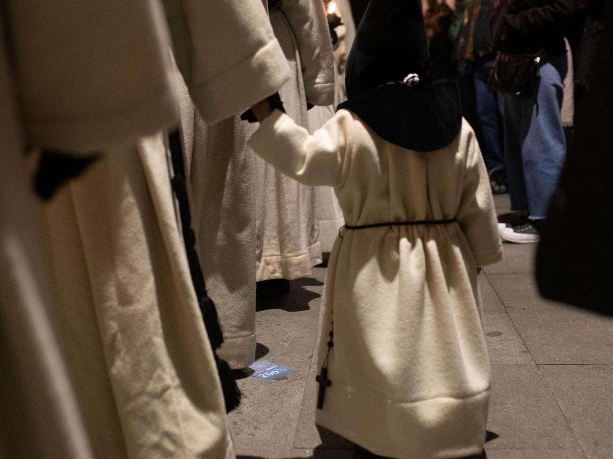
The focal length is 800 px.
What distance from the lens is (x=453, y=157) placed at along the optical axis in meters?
2.32

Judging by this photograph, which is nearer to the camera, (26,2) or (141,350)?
(26,2)

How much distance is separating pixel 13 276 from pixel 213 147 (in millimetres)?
2178

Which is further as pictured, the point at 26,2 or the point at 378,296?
the point at 378,296

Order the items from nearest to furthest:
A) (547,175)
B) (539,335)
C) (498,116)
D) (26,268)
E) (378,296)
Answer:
(26,268) → (378,296) → (539,335) → (547,175) → (498,116)

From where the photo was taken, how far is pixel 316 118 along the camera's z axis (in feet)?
16.8

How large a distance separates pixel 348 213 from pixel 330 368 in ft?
1.53

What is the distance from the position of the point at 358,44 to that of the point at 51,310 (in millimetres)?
1690

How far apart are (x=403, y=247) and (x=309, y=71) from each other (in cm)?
206

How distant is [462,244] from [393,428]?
0.58 metres

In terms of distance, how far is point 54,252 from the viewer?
182 cm

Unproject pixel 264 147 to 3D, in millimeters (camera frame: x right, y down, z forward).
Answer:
(-115, -224, 2177)

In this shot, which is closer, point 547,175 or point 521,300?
point 521,300

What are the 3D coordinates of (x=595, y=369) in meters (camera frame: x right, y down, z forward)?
(1.08, 0.53, 3.10)

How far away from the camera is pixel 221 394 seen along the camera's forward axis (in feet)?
6.19

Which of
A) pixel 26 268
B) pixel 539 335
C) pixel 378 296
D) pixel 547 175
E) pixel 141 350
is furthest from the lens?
pixel 547 175

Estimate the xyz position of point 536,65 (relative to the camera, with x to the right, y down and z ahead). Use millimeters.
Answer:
(1449, -1035, 5199)

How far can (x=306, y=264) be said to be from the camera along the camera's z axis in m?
4.05

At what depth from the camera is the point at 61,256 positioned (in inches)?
71.5

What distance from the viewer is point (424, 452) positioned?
221 centimetres

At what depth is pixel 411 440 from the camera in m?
2.21

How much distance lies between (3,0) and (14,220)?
0.91 ft

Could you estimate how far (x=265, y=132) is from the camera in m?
2.15
